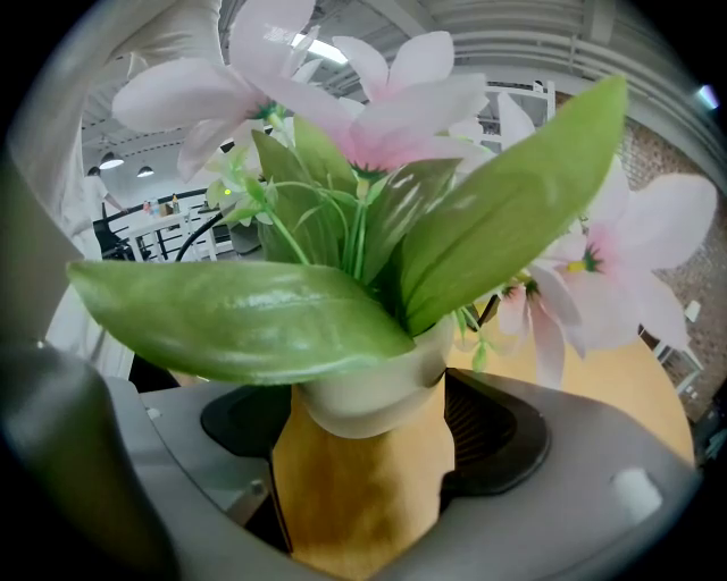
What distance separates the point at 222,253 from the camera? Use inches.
81.5 in, roughly.
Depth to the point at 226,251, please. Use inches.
The depth is 84.0 in.
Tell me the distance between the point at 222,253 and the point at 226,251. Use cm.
Around 8.3 cm, point to point.
